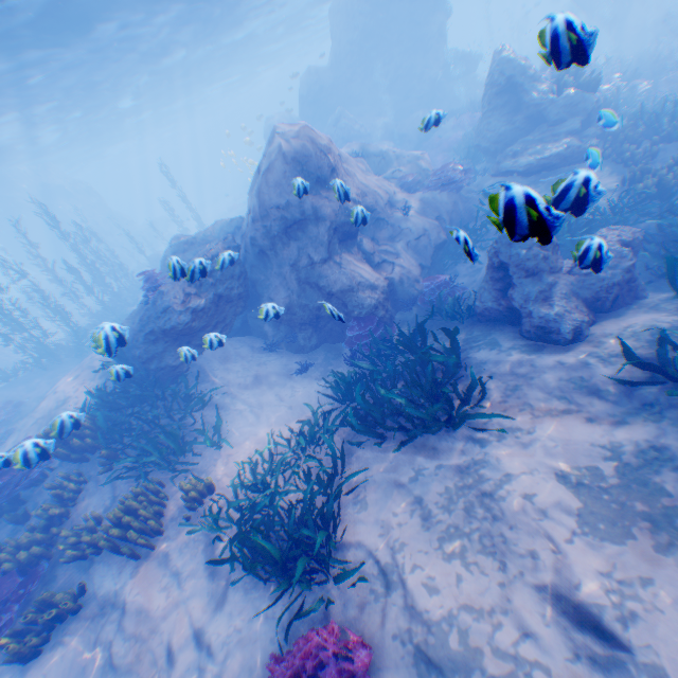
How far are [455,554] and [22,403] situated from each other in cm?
1982

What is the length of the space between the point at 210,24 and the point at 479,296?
27295 millimetres

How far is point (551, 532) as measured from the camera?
13.9ft

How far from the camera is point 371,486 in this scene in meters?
6.17

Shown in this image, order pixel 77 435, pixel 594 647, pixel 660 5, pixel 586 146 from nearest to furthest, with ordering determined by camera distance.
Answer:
pixel 594 647
pixel 77 435
pixel 586 146
pixel 660 5

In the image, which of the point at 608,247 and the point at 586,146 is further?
the point at 586,146

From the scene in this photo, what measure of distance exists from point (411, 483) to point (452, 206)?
34.4 ft

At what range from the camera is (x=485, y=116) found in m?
14.7

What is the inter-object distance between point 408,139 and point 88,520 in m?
27.5

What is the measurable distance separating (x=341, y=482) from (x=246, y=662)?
2.82m

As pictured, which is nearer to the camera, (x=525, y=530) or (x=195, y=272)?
(x=525, y=530)

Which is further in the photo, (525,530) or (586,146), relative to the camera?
(586,146)

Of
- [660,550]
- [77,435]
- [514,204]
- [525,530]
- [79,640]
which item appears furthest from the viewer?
[77,435]

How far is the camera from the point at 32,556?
23.2 feet

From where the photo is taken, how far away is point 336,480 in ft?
22.4

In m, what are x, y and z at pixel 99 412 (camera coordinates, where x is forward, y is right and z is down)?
(8.86, -6.27, 1.92)

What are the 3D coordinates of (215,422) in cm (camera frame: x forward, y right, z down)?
(835, -304, 205)

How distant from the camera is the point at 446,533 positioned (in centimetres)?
479

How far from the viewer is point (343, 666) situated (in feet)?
13.4

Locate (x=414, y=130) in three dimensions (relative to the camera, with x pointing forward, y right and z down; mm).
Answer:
(24422, 5457, -14997)

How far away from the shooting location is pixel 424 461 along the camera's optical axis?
19.5ft

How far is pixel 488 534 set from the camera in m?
4.53

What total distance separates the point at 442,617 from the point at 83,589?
6.86 m
